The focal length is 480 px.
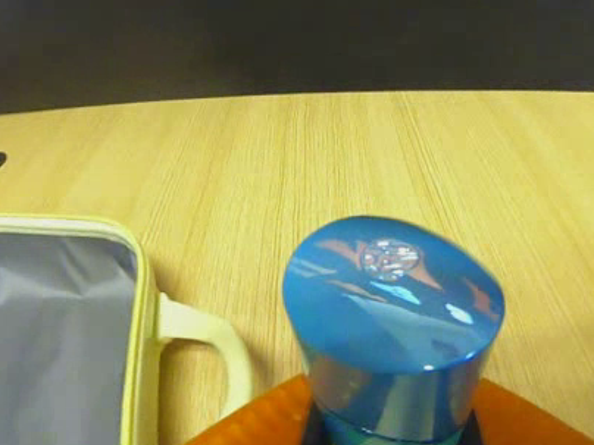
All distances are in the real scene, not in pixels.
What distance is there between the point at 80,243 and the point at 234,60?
12.07 inches

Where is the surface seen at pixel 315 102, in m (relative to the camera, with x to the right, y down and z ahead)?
(0.019, -0.162, 0.542)

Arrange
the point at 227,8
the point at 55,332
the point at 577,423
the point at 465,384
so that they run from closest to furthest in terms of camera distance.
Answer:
1. the point at 465,384
2. the point at 577,423
3. the point at 55,332
4. the point at 227,8

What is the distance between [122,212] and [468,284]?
1.281 feet

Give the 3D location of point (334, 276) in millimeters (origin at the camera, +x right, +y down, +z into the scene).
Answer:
(7, 12, 91)

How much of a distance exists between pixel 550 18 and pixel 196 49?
404 mm

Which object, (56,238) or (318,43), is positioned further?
(318,43)

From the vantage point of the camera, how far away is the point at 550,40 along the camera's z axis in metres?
0.43

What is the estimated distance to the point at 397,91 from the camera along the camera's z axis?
54.3cm

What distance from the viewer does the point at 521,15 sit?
0.41 meters

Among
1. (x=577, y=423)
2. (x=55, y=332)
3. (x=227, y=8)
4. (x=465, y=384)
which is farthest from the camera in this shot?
(x=227, y=8)

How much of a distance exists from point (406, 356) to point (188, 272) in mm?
296

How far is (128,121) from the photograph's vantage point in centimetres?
55.5

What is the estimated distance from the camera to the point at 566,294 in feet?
0.96

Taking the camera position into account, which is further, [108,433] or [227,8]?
[227,8]

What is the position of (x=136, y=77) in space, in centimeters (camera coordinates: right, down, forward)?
(-20.8, -19.5, 53.7)

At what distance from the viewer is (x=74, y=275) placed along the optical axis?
0.33m

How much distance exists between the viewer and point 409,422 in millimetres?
92

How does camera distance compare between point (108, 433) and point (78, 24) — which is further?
point (78, 24)

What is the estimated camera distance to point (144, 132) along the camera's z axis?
1.731 ft

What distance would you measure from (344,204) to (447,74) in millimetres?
235

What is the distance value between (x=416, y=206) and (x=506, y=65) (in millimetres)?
245

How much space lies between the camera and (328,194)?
0.41m
